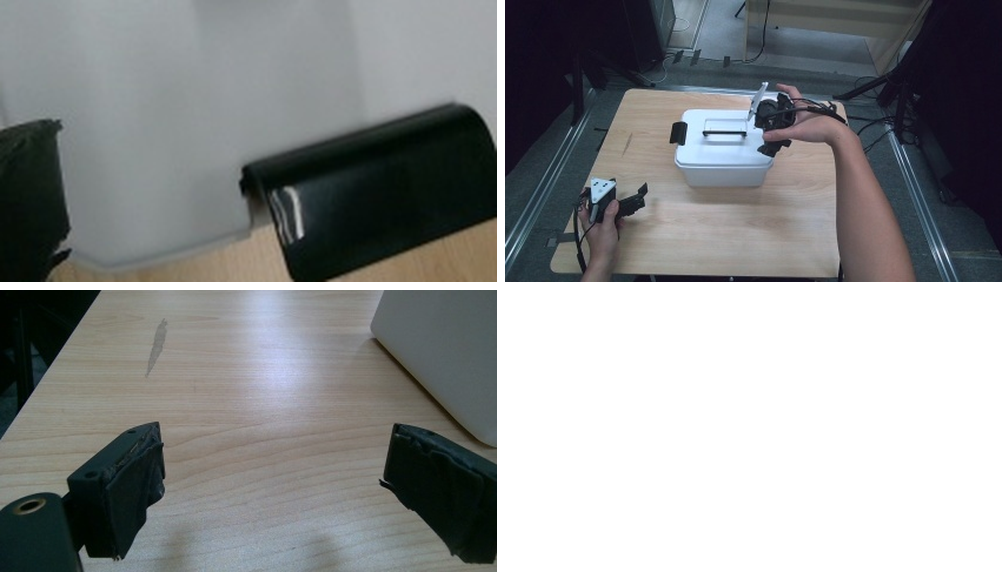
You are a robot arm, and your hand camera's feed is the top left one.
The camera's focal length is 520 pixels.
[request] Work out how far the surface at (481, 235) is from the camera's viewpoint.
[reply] 323 millimetres.
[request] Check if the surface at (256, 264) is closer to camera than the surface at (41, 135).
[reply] No.
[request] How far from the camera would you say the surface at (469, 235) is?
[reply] 321 millimetres or so.
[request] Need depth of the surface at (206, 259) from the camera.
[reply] Its depth is about 286 millimetres.
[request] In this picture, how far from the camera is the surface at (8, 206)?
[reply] Roughly 75 millimetres from the viewpoint.
